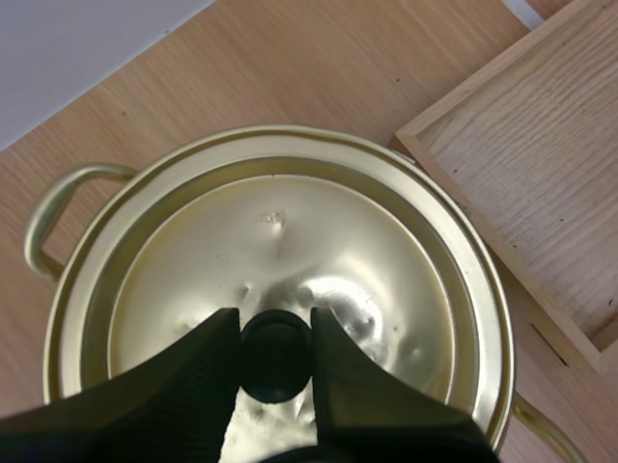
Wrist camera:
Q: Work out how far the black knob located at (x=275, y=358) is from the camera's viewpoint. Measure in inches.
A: 4.6 in
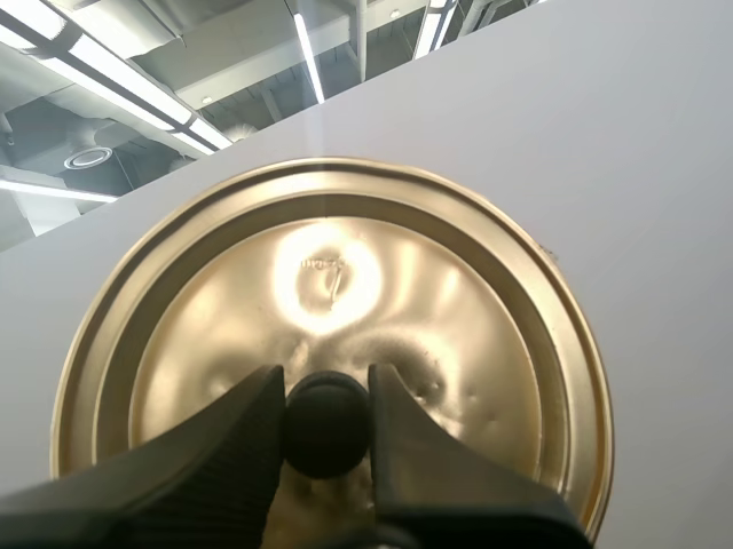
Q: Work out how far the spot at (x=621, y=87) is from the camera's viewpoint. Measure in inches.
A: 12.3 in
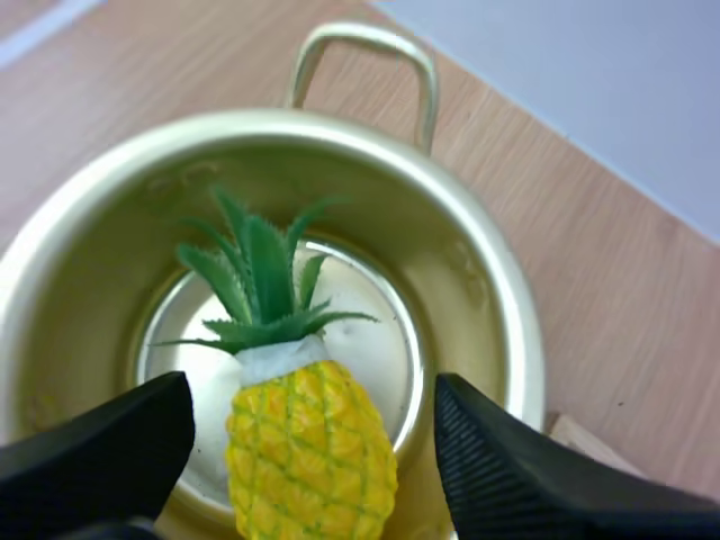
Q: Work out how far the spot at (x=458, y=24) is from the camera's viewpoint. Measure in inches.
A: 9.7 in
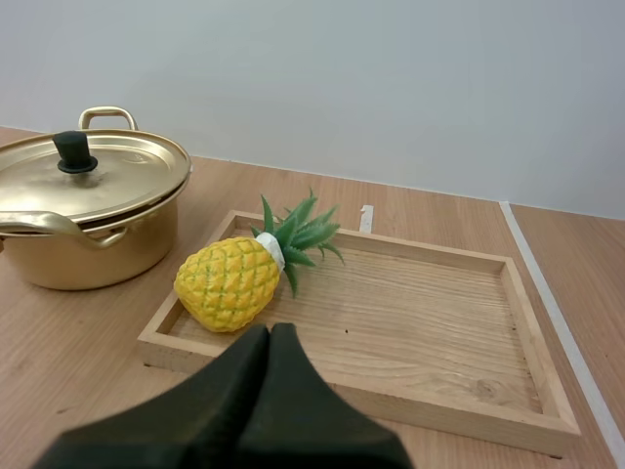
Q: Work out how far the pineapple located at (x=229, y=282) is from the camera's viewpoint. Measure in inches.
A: 9.2 in
